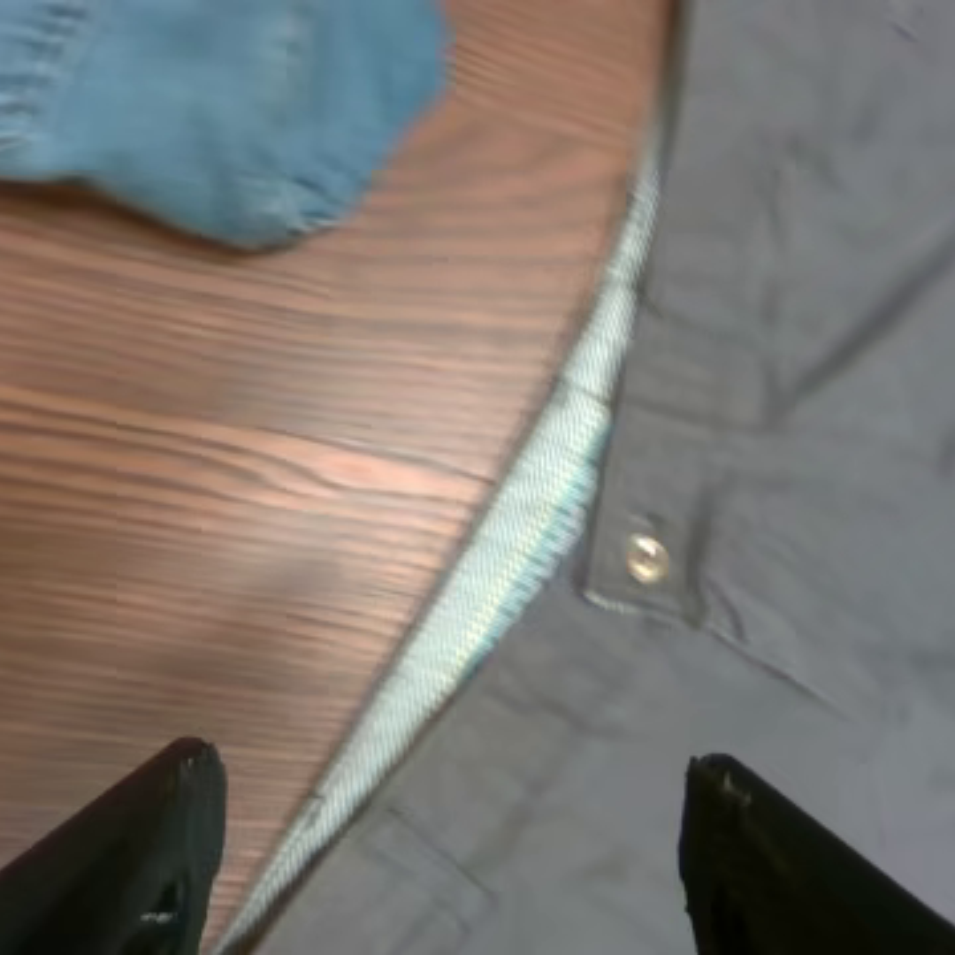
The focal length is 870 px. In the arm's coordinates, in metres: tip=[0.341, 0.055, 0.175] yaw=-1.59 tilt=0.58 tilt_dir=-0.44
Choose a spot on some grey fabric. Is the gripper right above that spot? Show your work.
Grey fabric: at (953, 462)
Spot straight below the gripper: (300, 622)
Offset right in the picture ≈ 0.255 m
Offset up in the picture ≈ 0.060 m
Picture right, in the arm's axes = (cos(yaw), sin(yaw)) = (cos(-1.59), sin(-1.59)) = (-0.019, -1.000)
Picture up, in the arm's axes = (-sin(yaw), cos(yaw)) = (1.000, -0.019)
Move = offset right × picture right + offset up × picture up = 0.255 × (-0.019, -1.000) + 0.060 × (1.000, -0.019) = (0.055, -0.256) m
Target = tip + move = (0.341, 0.055) + (0.055, -0.256) = (0.396, -0.201) m
Distance to move = √(0.055² + (-0.256)²) = 0.262 m
Lined up (within 0.02 m)? 0.262 ≥ 0.02, so no
